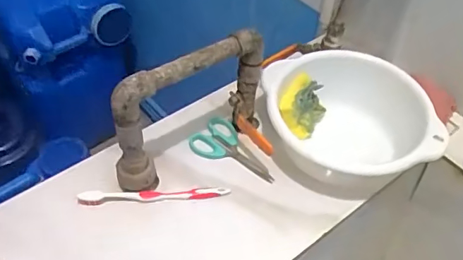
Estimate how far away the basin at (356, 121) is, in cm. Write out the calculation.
Opposite edges: (272, 125), (445, 125)
Physical span ≈ 22.7 cm
Span in pixels = 445 - 272 = 173 px
Focal length ≈ 470 px
Distance from the camera = focal length · physical span / span in pixels = 470 · 22.7 / 173 = 61.7 cm
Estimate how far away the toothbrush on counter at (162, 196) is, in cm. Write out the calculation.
Opposite edges: (76, 198), (227, 194)
Physical span ≈ 18.3 cm
Span in pixels = √((227 - 76)² + (198 - 194)²) = 151 px
Distance from the camera = focal length · physical span / span in pixels = 470 · 18.3 / 151 = 57.0 cm
